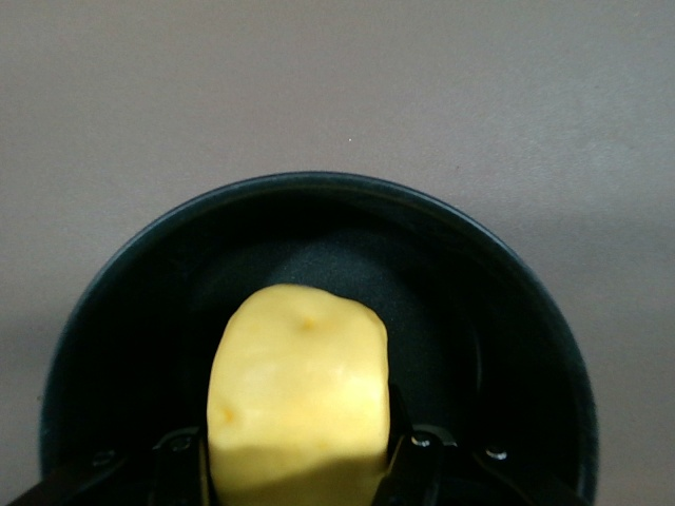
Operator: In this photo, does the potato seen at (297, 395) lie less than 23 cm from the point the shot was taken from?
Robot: yes
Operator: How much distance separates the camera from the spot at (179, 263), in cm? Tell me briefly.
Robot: Estimated at 15.0 cm.
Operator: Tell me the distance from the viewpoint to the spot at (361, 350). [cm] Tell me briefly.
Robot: Its depth is about 11.6 cm.
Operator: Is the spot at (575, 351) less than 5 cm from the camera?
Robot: no
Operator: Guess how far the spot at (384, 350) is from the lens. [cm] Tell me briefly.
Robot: The camera is 12.3 cm from the spot at (384, 350).
